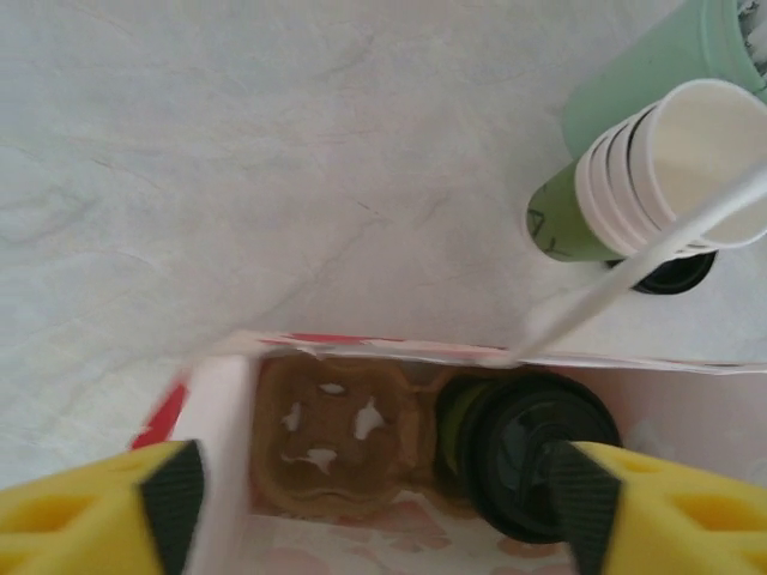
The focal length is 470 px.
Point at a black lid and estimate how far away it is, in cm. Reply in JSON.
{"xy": [675, 276], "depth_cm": 38.0}
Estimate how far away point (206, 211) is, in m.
0.342
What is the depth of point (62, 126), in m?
0.328
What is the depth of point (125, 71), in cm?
33.8
